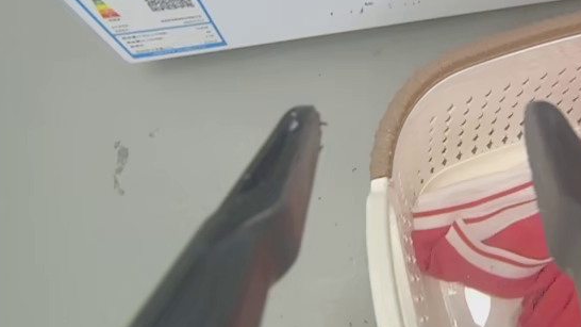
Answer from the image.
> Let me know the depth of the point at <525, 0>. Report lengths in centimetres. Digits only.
38.2
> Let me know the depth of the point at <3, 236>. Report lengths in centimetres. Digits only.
46.8
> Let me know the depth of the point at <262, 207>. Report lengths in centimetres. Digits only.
8.6
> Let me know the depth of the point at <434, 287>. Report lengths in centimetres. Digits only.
37.3
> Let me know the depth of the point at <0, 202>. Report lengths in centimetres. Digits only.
47.5
